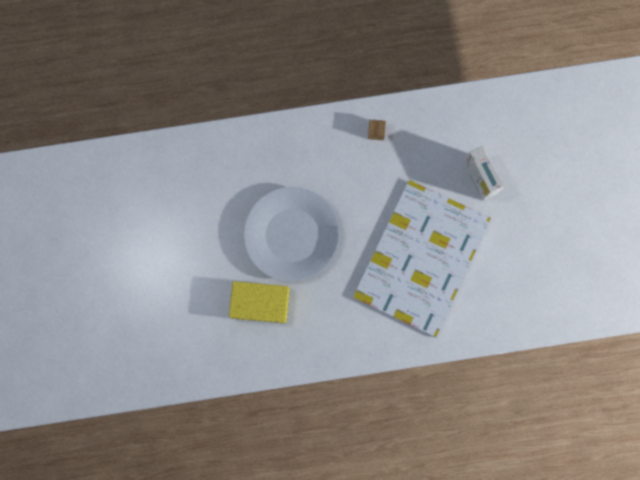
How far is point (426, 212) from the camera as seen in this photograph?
1.399 m

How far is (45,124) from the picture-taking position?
2.130 metres

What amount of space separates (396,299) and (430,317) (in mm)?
69

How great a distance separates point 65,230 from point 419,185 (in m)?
0.664

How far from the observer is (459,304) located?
54.43 inches

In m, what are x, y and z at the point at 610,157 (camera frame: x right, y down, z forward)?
(0.543, -0.154, 1.420)

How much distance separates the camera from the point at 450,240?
139.1 centimetres

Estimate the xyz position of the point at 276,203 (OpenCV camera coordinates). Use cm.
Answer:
(-8.1, -6.8, 140.5)

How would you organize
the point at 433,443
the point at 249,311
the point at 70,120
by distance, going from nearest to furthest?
the point at 249,311, the point at 433,443, the point at 70,120

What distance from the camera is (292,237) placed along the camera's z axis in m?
1.402

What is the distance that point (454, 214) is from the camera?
1398 mm

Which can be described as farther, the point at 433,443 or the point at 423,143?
the point at 433,443

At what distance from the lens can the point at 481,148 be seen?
1.356 m

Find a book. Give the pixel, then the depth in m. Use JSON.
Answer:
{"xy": [422, 258], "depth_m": 1.386}

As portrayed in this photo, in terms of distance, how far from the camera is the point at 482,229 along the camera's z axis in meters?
1.393

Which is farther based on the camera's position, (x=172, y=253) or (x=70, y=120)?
(x=70, y=120)

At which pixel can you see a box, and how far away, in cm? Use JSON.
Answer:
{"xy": [482, 173], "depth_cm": 134.9}

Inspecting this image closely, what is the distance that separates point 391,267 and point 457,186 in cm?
19.8

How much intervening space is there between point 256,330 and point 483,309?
16.33 inches
